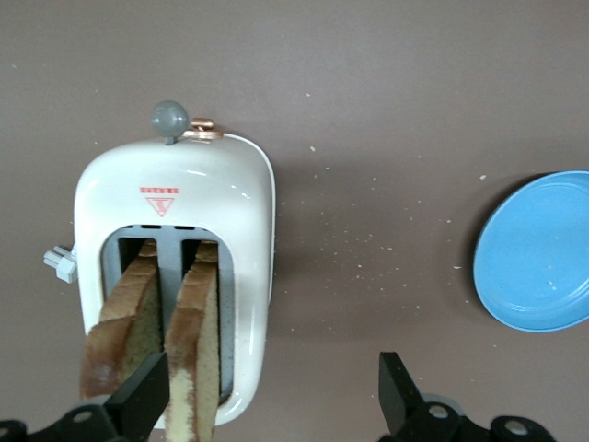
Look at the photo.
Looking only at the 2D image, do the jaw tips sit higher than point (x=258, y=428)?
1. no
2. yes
2. yes
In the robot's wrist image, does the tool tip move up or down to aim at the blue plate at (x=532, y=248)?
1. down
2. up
2. up
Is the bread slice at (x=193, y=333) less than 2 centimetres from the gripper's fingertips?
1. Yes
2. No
2. No
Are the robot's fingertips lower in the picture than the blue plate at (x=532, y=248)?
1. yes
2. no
1. yes
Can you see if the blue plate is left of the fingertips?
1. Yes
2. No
2. No
